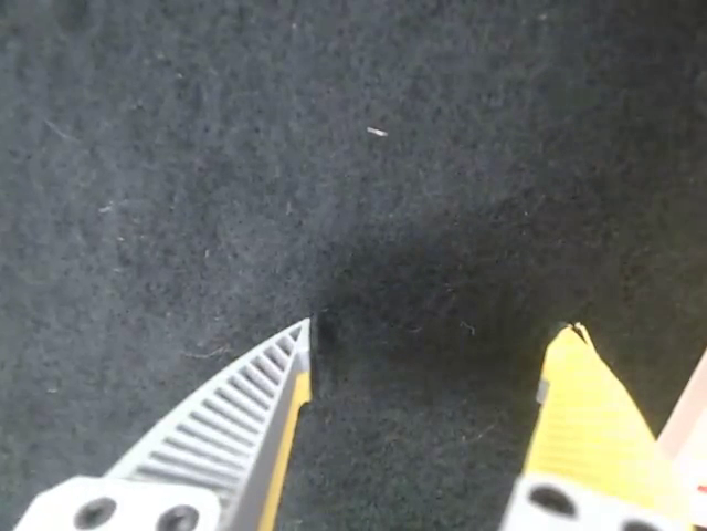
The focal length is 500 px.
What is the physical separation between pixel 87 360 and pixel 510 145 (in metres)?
0.115

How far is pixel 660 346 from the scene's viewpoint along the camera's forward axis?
12.7cm

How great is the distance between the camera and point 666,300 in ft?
0.403

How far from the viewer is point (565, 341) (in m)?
0.115

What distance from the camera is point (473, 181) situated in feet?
0.374

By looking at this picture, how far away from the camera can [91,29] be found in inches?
4.13

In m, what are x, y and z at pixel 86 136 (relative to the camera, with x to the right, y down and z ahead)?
(-0.056, -0.027, 0.111)

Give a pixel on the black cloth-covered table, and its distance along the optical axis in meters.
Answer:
(221, 166), 0.113 meters

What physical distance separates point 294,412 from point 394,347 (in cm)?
3.2

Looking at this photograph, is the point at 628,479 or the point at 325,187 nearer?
the point at 628,479

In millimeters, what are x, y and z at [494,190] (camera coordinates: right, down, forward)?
(35, -16, 115)

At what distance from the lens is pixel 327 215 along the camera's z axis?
0.383ft

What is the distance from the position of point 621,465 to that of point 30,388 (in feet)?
0.444

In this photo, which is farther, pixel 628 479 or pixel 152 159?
pixel 152 159

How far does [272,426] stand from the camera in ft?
0.304

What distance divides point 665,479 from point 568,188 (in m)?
0.062

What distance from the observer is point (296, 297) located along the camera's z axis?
0.403ft

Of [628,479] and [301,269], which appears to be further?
[301,269]
